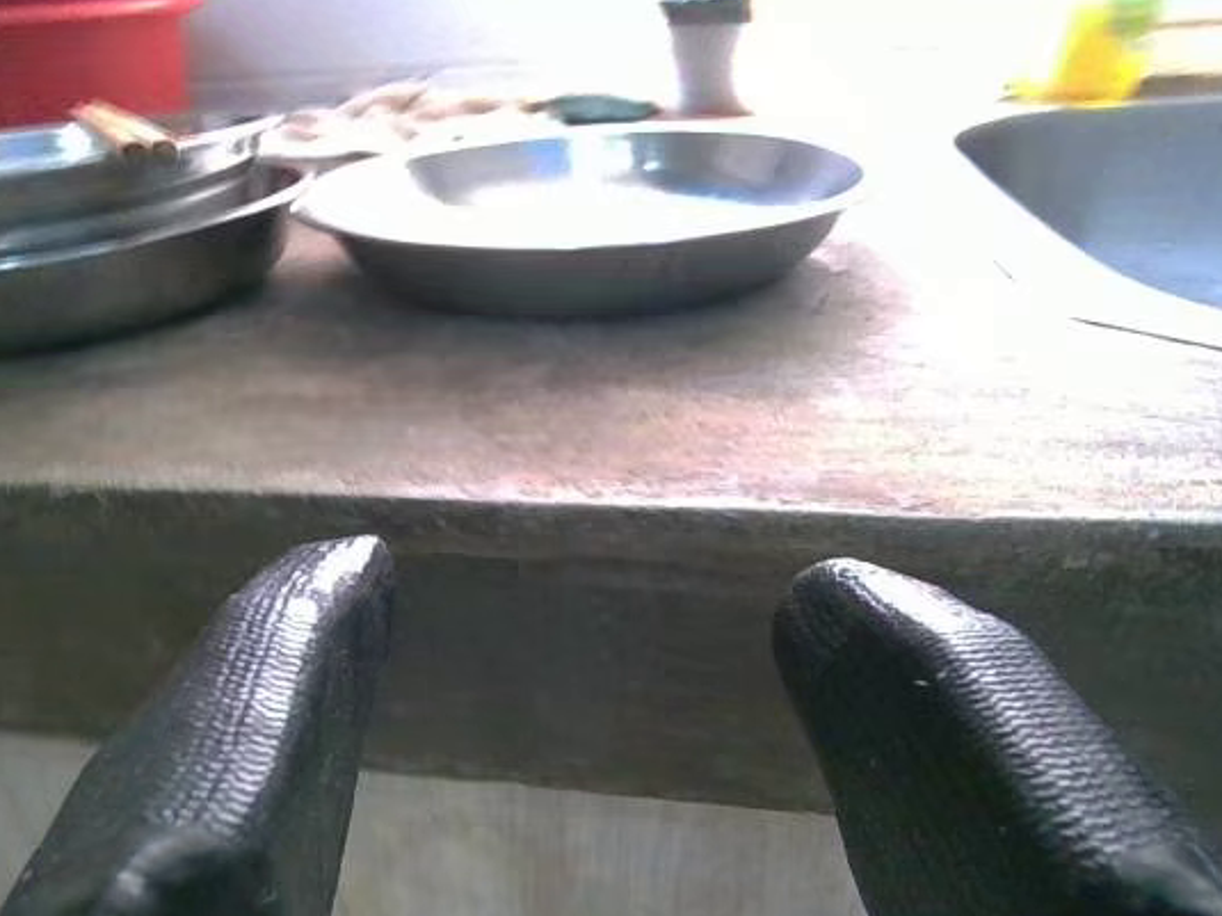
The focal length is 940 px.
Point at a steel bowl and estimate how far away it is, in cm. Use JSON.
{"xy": [515, 211], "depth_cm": 36.5}
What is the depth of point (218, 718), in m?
0.07
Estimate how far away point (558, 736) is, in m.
0.21
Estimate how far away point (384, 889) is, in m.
0.29
